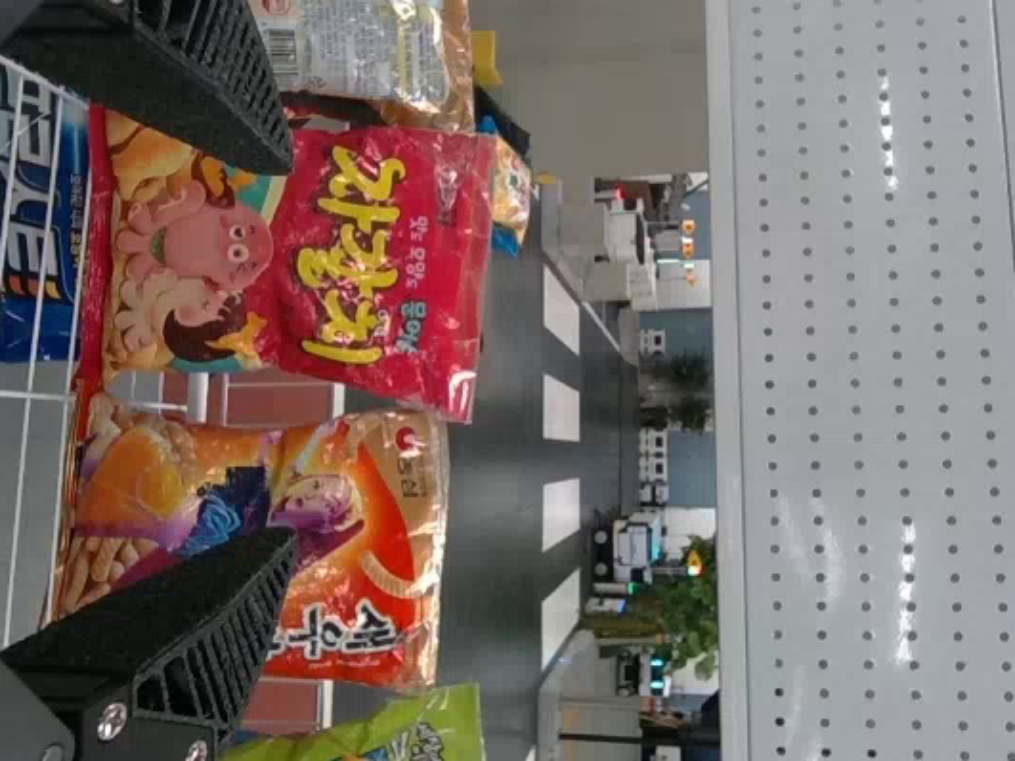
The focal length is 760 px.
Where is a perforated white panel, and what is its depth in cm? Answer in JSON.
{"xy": [885, 352], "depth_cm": 44.4}
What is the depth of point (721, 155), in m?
0.471
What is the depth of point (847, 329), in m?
0.448
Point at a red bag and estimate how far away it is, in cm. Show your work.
Location: (379, 266)
Endpoints: (112, 247), (481, 279)
Size in the image = sqrt((481 - 112)^2 + (279 - 247)^2) = 370 px
True size ≈ 20.4 cm
Distance = focal length * true size / size in the image = 760 * 20.4 / 370 = 41.9 cm
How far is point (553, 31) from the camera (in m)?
1.747
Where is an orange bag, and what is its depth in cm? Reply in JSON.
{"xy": [360, 543], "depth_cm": 41.5}
